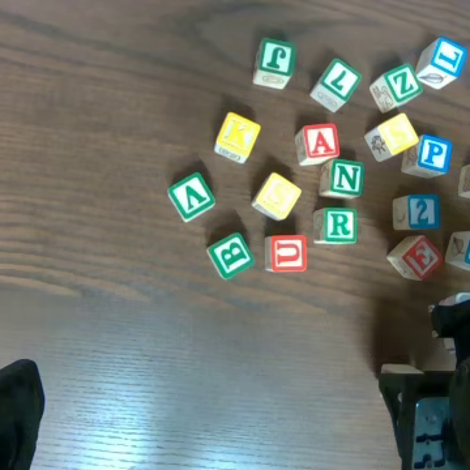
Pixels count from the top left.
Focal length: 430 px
**Question:** If a waterline drawn on the image rose steadily from its bottom edge, which of the wooden block near (415, 260) or the cube near (441, 60) would it reach first?
[A] the wooden block [B] the cube
**Answer:** [A] the wooden block

**Question:** Imagine arms parked at each side of the frame. Which arm, left or right, would need to stretch more to reach the cube near (441, 60)?
[A] left [B] right
**Answer:** [A] left

**Question:** To group a napkin with the wooden block near (415, 260), which side of the photo, left or right, should it be placed on?
[A] left [B] right
**Answer:** [B] right

**Question:** Would the cube near (441, 60) sit on the right once the photo is rotated through 180 degrees?
[A] yes [B] no
**Answer:** [B] no

